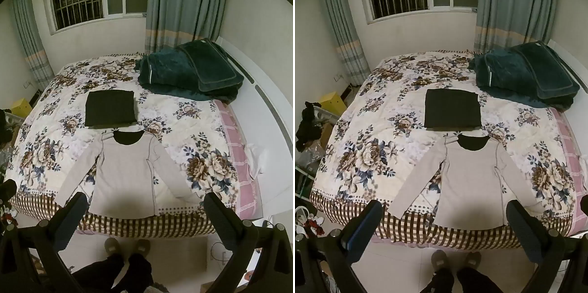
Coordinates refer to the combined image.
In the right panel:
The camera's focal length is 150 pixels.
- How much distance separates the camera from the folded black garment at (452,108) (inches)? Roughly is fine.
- Estimated at 32in.
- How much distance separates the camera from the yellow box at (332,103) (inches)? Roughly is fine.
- Estimated at 53in.
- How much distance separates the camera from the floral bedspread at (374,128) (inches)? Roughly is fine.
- Estimated at 35in.
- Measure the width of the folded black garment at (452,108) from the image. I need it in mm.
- It's about 309mm across.
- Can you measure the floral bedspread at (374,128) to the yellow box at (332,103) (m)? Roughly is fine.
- The distance is about 1.09m.
